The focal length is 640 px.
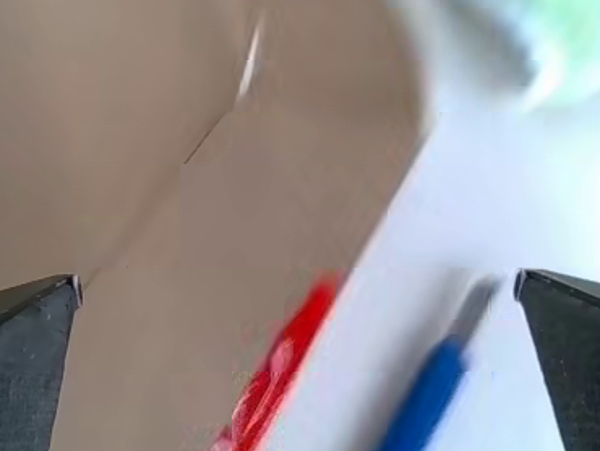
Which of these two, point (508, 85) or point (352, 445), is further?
point (508, 85)

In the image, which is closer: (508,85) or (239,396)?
(239,396)

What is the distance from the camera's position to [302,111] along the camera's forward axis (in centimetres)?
22.2

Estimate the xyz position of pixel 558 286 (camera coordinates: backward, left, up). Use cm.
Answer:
(-9.4, -3.7, -0.9)

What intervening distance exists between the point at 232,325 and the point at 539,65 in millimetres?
157

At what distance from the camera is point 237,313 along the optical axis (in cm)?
18.5

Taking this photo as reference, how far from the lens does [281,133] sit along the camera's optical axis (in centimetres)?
21.6

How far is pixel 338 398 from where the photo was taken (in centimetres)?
20.6

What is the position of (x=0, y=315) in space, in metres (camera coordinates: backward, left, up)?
(-0.074, 0.036, -0.011)

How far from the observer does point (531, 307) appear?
4.13 inches

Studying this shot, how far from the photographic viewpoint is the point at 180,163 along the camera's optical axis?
22.1cm

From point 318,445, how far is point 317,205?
76 mm

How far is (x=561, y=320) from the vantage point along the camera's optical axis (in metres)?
0.092

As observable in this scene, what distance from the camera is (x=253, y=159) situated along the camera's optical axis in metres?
0.212

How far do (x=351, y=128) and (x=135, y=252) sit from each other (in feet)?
0.281

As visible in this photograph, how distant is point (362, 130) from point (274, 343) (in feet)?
0.284

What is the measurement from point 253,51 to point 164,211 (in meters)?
0.068

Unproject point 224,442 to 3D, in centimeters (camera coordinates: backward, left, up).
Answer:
(-17.3, 2.1, -6.0)

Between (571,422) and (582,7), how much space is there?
223 mm

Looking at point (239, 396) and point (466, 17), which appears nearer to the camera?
point (239, 396)

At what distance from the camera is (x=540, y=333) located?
0.100 meters
